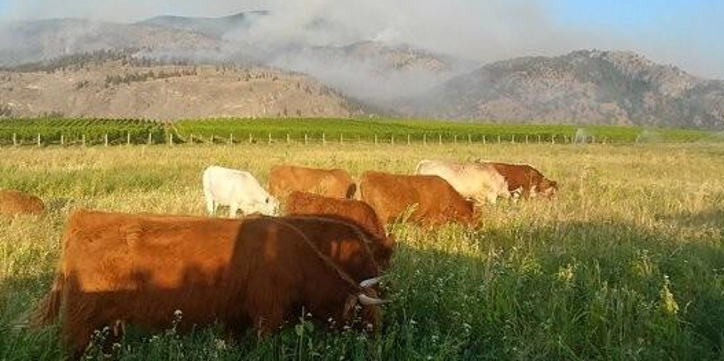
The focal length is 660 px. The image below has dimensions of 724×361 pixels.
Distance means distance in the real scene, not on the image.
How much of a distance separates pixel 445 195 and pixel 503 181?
17.1 feet

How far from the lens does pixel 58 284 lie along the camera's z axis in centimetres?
569

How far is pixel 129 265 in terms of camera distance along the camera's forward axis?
5493 mm

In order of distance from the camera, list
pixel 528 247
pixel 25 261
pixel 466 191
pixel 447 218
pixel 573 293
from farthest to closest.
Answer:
pixel 466 191, pixel 447 218, pixel 528 247, pixel 25 261, pixel 573 293

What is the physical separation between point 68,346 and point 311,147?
41.9 metres

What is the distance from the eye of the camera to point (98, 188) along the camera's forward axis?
649 inches

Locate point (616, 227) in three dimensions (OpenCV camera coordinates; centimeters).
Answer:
(407, 75, 1082)

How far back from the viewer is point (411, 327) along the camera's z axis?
223 inches

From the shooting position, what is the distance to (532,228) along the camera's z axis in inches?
429

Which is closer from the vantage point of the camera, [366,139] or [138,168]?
[138,168]

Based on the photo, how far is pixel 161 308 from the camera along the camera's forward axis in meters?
5.48

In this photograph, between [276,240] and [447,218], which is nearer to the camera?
[276,240]

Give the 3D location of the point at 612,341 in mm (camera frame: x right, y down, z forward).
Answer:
(2144, 1379, 5827)

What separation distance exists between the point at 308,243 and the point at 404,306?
1.33 metres

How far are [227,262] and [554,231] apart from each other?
6.50 meters

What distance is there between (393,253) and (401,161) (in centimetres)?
2244

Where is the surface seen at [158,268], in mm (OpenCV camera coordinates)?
(-1709, 739, 5523)

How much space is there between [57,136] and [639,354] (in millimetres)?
67222

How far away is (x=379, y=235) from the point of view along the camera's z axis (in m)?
8.56

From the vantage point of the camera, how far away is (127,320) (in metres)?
5.46

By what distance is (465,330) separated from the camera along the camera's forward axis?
5.89 m

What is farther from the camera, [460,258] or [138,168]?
[138,168]

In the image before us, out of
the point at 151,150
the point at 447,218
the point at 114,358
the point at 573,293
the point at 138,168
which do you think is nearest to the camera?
the point at 114,358
